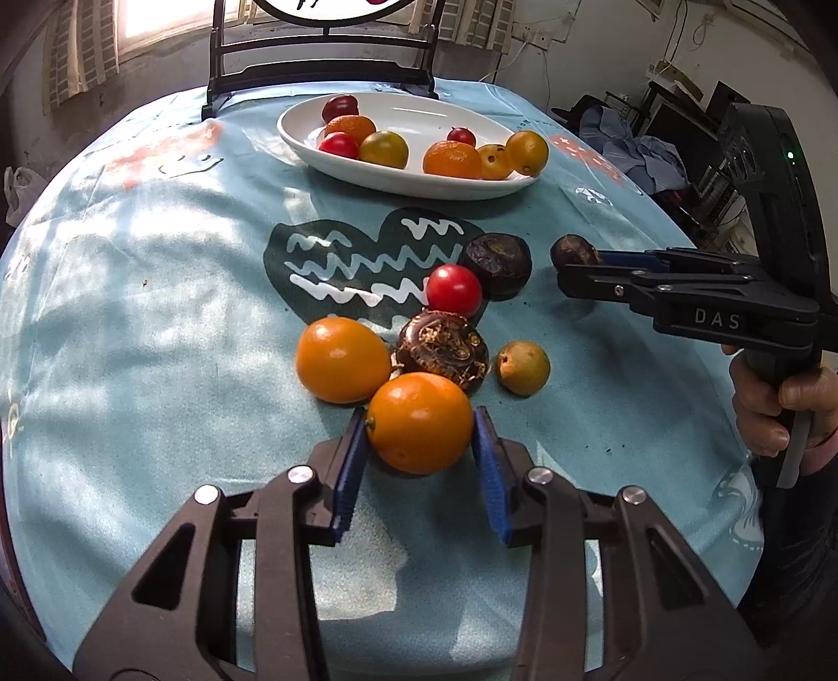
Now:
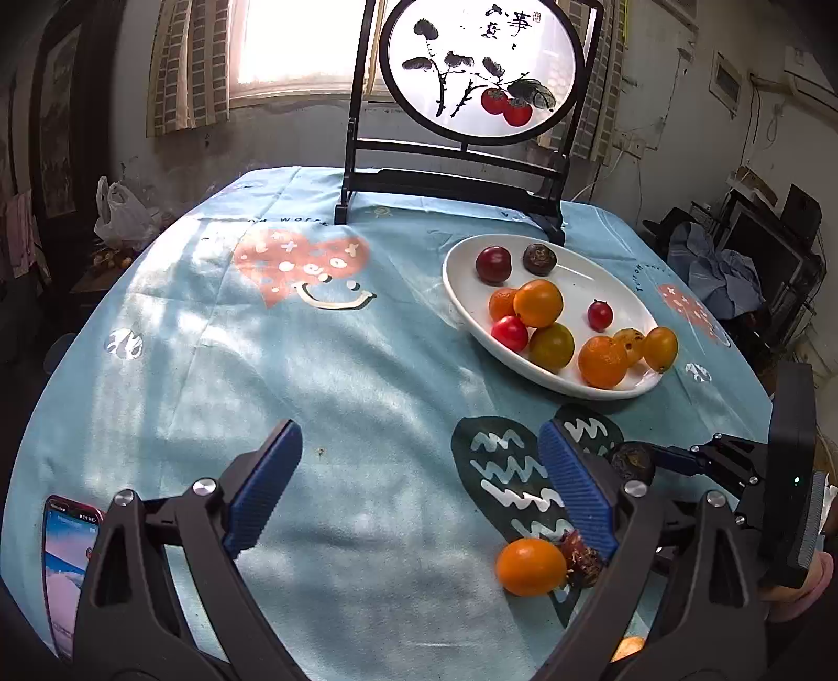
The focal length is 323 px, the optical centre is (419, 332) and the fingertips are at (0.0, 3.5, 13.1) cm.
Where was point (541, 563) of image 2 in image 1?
[344, 346]
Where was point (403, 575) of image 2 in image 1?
[199, 386]
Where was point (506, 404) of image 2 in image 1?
[332, 209]
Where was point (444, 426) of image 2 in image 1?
[260, 236]
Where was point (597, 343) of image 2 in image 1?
[441, 147]
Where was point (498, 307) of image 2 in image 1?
[328, 131]
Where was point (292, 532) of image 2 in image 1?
[112, 361]
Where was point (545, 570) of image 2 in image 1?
[351, 357]
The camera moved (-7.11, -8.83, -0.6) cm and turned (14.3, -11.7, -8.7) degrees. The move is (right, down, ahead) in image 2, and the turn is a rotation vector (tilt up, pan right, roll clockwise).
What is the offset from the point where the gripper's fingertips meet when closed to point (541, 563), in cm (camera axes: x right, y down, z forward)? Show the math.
Same point in image 1: (344, 346)
Lens distortion: too large to triangulate
Estimated depth ~ 12.5 cm
Right of the camera ~ 6.3 cm
Down from the camera ~ 11.8 cm
From the fingertips = (right, down, depth) - fingertips = (6.3, 11.8, 12.5) - (0.0, 3.5, 13.1) = (6.3, 8.3, -0.6) cm
Between the fingers? no
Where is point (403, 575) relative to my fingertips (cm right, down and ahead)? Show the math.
Same point in image 1: (199, 386)
Lens distortion: too large to triangulate
Estimated depth ~ 13.7 cm
Right of the camera ~ -0.8 cm
Down from the camera ~ 13.1 cm
From the fingertips = (right, down, depth) - fingertips = (-0.8, 13.1, 13.7) - (0.0, 3.5, 13.1) = (-0.8, 9.6, 0.6) cm
Between the fingers? no
